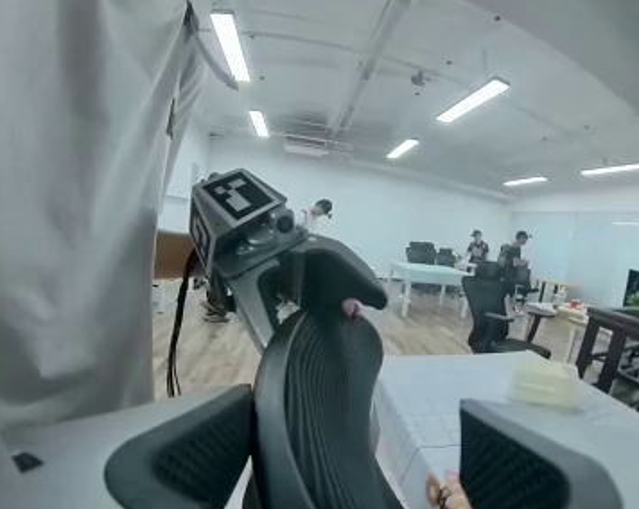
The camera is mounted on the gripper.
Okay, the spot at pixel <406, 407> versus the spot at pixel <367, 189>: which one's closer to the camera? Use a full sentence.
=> In this photo, of the spot at pixel <406, 407> and the spot at pixel <367, 189>, the one closer to the camera is the spot at pixel <406, 407>.
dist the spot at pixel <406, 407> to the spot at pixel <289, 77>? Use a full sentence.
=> The 3D distance between the spot at pixel <406, 407> and the spot at pixel <289, 77> comes to 14.4 ft.
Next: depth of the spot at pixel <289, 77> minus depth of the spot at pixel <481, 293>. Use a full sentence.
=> Along the optical axis, the spot at pixel <289, 77> is offset behind the spot at pixel <481, 293> by 5.7 ft.
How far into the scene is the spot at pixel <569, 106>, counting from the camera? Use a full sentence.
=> Along the camera's viewing axis, the spot at pixel <569, 106> is 9.0 ft out.
